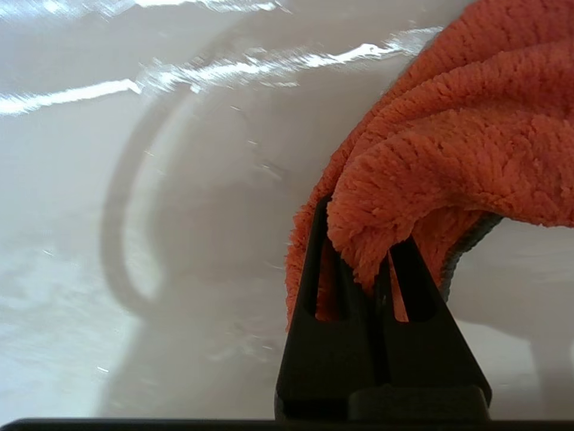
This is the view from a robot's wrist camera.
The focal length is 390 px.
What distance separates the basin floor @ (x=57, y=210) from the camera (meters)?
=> About 0.161 m.
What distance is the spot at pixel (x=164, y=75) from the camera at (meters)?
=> About 0.147 m.
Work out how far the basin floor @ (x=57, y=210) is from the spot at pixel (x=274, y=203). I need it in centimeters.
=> About 8.6 cm.
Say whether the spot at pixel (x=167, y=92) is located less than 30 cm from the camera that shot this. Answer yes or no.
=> Yes.
